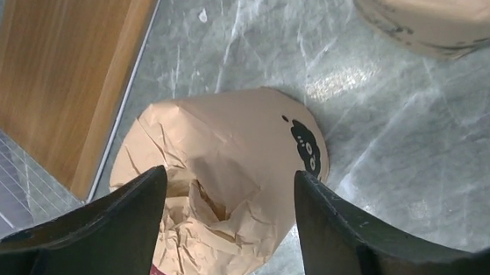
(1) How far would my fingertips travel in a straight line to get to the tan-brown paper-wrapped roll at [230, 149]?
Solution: around 2.3 cm
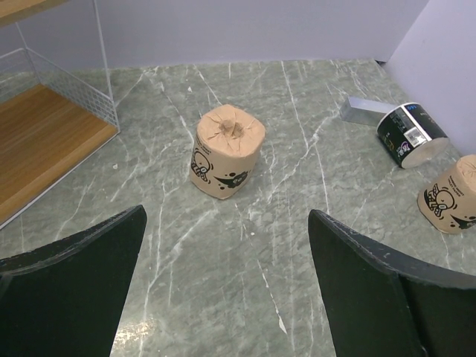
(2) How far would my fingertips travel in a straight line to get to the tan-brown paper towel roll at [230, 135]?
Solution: around 30.4 cm
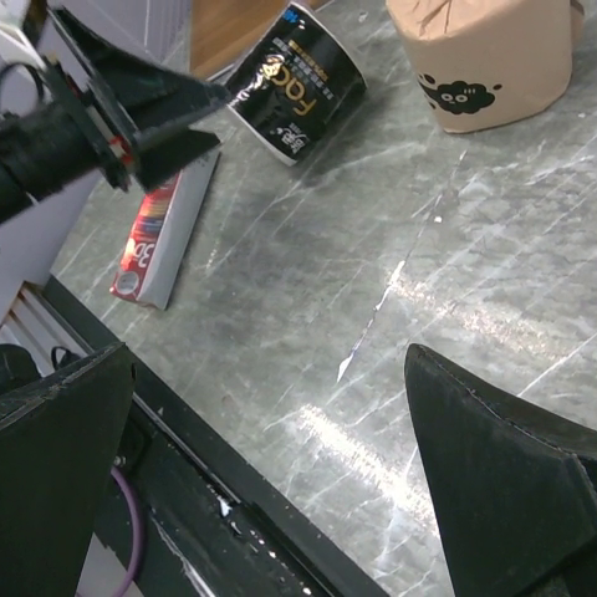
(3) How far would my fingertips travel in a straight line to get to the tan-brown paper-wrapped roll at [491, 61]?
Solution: around 27.9 cm
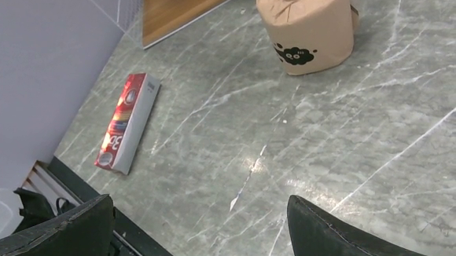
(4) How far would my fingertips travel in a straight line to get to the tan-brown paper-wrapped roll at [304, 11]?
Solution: around 30.8 cm
